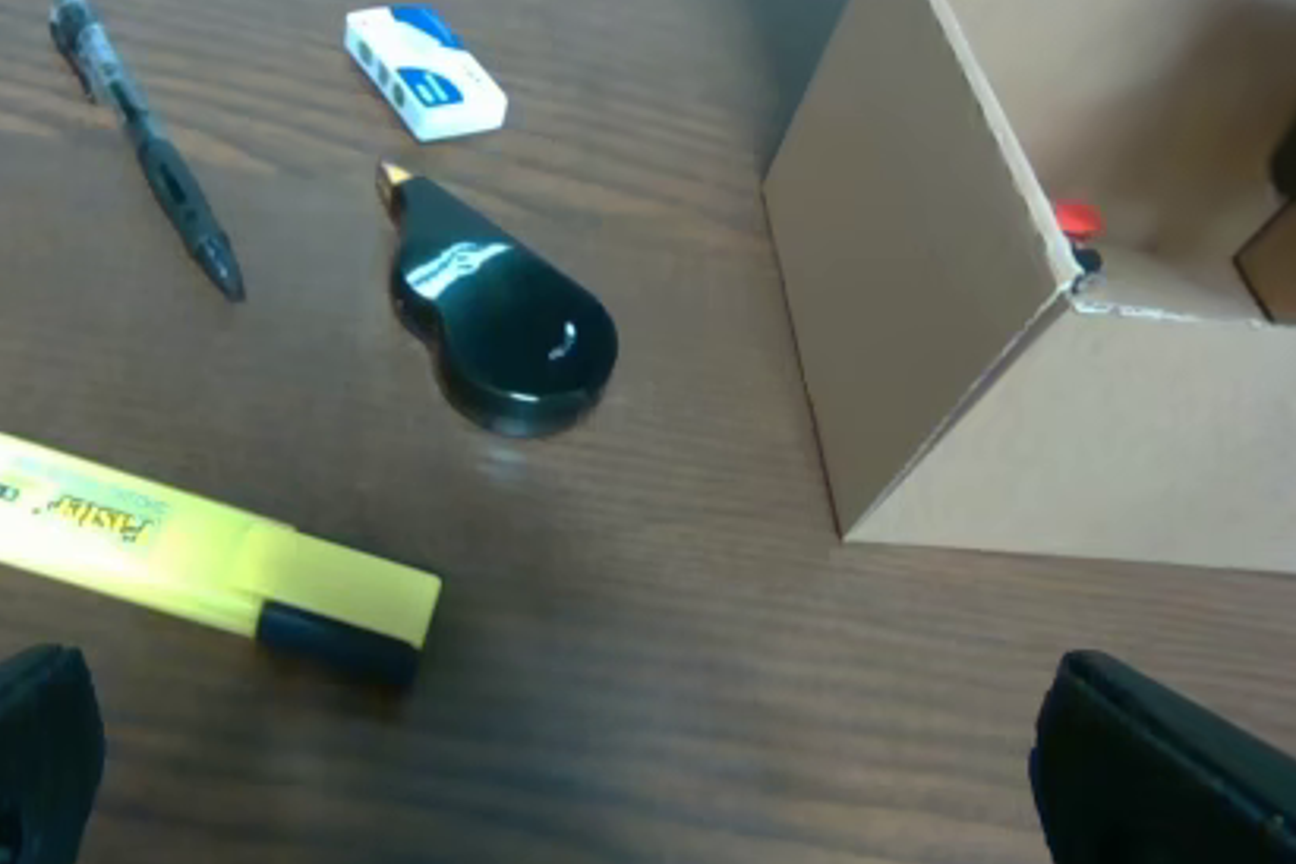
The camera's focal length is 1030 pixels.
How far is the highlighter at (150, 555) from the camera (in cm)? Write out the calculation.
Real size ≈ 2.3 cm
Endpoints: (136, 600), (172, 489)
Size in the image = √((172 - 136)² + (600 - 489)²) = 117 px
Depth = focal length × real size / size in the image = 1030 × 2.3 / 117 = 20.2 cm
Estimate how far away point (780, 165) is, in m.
0.33
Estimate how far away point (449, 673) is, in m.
0.22
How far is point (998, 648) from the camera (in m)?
0.25
